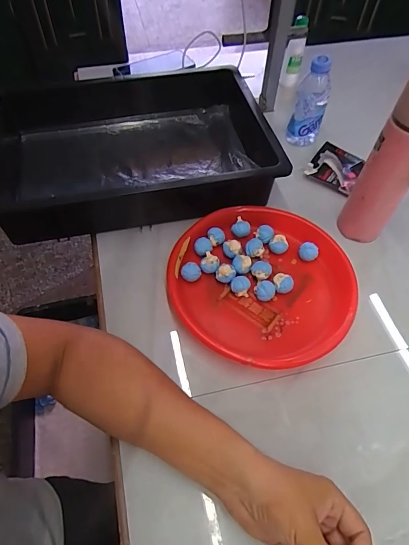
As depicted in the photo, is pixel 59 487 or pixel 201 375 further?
pixel 59 487

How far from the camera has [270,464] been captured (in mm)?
347

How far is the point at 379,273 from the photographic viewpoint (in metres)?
0.556

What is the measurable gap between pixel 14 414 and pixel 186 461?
0.950 m

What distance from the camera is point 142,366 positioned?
15.87 inches

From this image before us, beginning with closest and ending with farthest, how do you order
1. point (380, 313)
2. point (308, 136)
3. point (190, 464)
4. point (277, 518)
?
point (277, 518)
point (190, 464)
point (380, 313)
point (308, 136)

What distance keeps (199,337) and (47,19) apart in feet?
5.578

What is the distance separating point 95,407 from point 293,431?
22.5 cm

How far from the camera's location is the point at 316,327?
49.1cm

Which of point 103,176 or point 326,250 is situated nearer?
point 326,250

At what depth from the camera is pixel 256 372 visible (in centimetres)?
46.6

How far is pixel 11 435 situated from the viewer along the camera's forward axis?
1078 millimetres

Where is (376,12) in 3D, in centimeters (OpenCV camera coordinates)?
(89.0, -135.2, 194.7)

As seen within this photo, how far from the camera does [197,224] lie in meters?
0.556

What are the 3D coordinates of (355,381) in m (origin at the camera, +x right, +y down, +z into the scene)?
(0.187, 0.135, 0.465)

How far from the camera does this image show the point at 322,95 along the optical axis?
656 mm

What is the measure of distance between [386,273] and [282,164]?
222mm

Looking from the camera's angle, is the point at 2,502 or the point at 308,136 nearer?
the point at 2,502

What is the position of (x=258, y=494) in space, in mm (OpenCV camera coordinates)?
(48, 195, 326)

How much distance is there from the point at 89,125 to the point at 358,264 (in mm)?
541

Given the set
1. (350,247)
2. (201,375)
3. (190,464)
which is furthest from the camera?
(350,247)

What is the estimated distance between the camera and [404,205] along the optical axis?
633 mm

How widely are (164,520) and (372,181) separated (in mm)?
481
